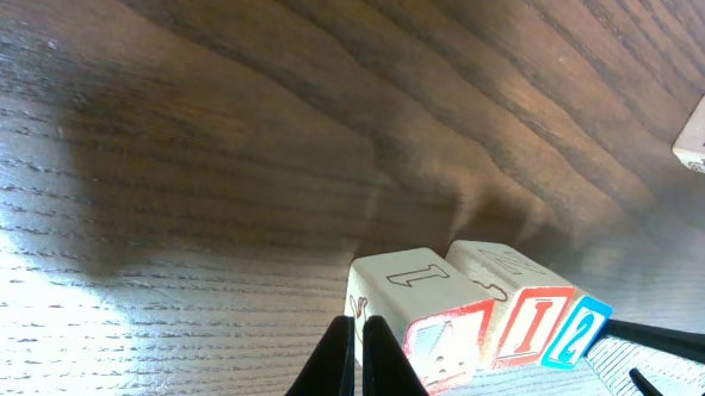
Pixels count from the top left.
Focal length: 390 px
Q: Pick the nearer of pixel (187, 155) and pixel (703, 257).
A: Pixel (187, 155).
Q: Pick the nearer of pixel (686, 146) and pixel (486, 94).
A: Pixel (486, 94).
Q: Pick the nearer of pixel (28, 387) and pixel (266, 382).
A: Pixel (28, 387).
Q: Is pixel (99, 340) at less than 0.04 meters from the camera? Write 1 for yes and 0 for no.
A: 0
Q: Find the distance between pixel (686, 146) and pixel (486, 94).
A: About 0.131 meters.
